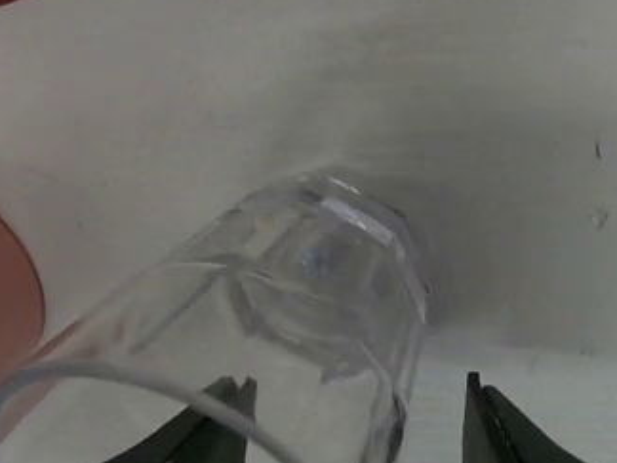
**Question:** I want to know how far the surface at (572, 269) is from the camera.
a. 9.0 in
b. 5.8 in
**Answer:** b. 5.8 in

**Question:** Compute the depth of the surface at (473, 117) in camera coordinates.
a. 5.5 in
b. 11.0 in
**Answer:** a. 5.5 in

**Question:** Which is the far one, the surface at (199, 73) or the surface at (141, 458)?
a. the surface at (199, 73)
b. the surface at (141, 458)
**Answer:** a. the surface at (199, 73)

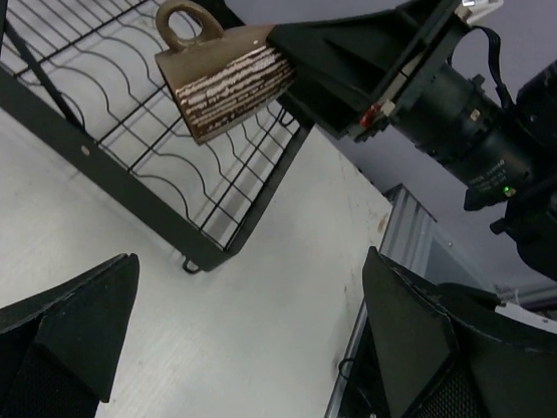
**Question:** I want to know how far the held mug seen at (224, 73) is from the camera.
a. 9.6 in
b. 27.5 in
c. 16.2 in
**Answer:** a. 9.6 in

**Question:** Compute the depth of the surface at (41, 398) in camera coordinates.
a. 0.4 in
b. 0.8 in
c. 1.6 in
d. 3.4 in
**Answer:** d. 3.4 in

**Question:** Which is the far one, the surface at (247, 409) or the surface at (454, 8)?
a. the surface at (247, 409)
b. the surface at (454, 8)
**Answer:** a. the surface at (247, 409)

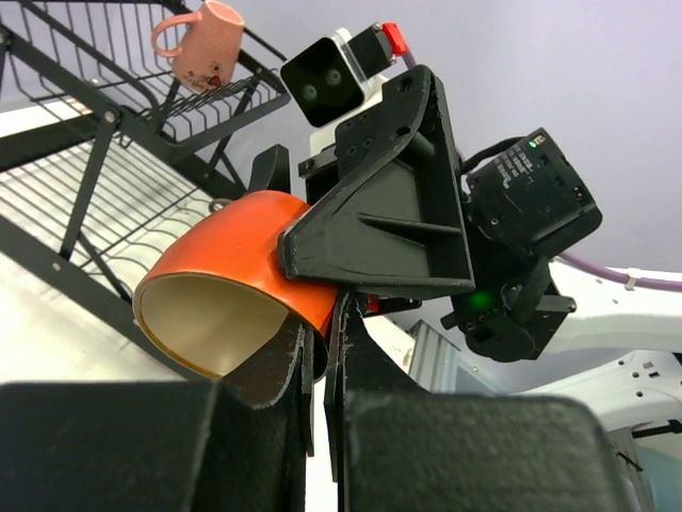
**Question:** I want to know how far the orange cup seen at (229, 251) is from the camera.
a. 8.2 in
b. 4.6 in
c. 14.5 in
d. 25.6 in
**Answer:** b. 4.6 in

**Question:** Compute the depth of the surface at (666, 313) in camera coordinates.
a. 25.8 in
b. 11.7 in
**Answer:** b. 11.7 in

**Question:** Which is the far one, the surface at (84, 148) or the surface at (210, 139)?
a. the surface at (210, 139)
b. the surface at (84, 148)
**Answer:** b. the surface at (84, 148)

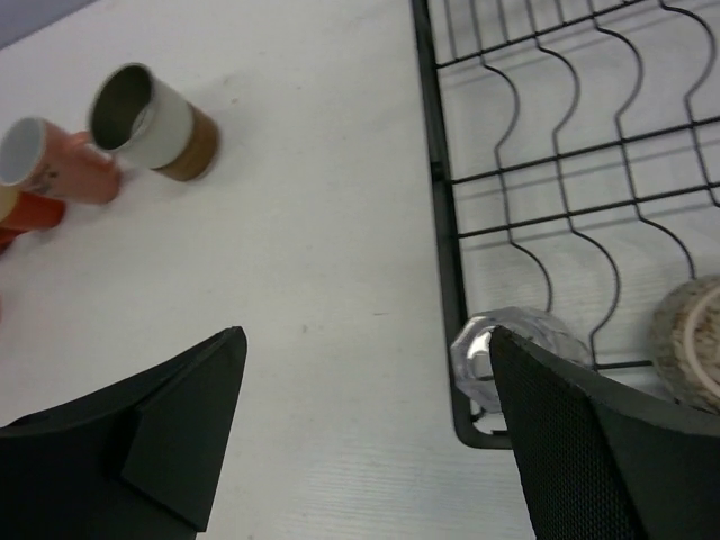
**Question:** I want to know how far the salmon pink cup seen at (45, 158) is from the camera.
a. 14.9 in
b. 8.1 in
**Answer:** a. 14.9 in

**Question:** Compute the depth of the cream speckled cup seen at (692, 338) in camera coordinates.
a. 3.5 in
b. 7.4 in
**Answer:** b. 7.4 in

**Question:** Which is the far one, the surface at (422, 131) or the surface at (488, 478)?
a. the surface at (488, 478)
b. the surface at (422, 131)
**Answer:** b. the surface at (422, 131)

